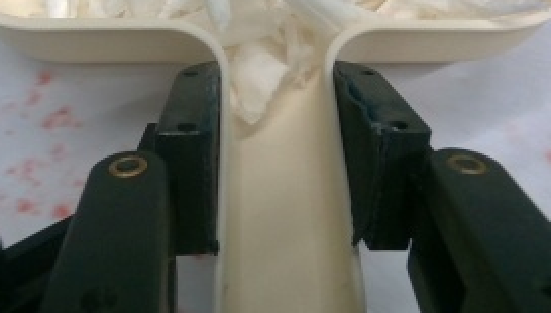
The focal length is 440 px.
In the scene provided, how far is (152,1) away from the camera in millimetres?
103

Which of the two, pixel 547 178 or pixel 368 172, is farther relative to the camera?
pixel 547 178

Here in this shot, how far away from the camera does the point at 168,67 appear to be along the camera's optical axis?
12.9 cm

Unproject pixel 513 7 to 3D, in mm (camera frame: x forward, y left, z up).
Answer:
(103, -56, 35)

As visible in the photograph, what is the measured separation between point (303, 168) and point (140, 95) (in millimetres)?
57

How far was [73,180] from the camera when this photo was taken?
0.123 meters

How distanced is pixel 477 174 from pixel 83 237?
0.190 feet

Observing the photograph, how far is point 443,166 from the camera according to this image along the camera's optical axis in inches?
2.79

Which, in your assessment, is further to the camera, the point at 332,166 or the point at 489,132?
the point at 489,132

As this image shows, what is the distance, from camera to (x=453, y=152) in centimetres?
7.5

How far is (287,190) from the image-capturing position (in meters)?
0.108

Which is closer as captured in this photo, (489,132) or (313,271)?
(313,271)

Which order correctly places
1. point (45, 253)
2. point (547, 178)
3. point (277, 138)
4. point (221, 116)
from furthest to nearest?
point (547, 178)
point (277, 138)
point (221, 116)
point (45, 253)

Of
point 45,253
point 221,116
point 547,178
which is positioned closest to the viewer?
point 45,253

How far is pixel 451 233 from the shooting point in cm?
6.3

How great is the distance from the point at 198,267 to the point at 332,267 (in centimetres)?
3.5

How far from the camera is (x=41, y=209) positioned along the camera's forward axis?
120mm

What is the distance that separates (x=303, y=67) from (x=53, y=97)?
77 millimetres

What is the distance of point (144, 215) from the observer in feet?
0.198

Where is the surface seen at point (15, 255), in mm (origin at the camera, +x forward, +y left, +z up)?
(61, 37, -14)

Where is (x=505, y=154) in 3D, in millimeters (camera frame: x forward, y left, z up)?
(138, -70, 1)

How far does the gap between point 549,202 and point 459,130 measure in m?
0.033

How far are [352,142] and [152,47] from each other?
0.165 ft
